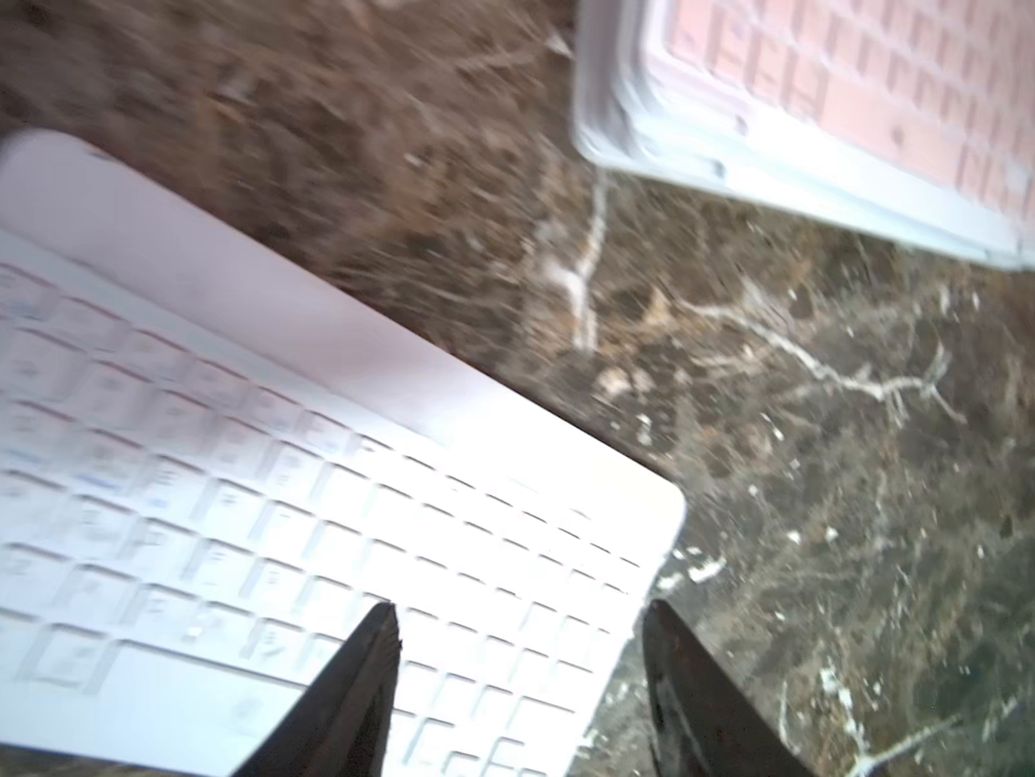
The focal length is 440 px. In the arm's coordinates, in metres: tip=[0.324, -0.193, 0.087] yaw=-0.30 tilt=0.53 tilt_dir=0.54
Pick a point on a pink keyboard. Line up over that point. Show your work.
Pink keyboard: pixel (957, 87)
Where the gripper would land: (447, 507)
Offset right in the picture ≈ 0.191 m
Offset up in the picture ≈ 0.147 m
Picture right, in the arm's axes = (cos(yaw), sin(yaw)) = (cos(-0.30), sin(-0.30)) = (0.955, -0.296)
Picture up, in the arm's axes = (-sin(yaw), cos(yaw)) = (0.296, 0.955)
Move = offset right · picture right + offset up · picture up = 0.191 · (0.955, -0.296) + 0.147 · (0.296, 0.955) = (0.226, 0.084) m
Target = tip + move = (0.324, -0.193) + (0.226, 0.084) = (0.550, -0.109) m
Length of the move = √(0.226² + 0.084²) = 0.241 m
Lined up already (within 0.02 m)? 0.241 ≥ 0.02, so no
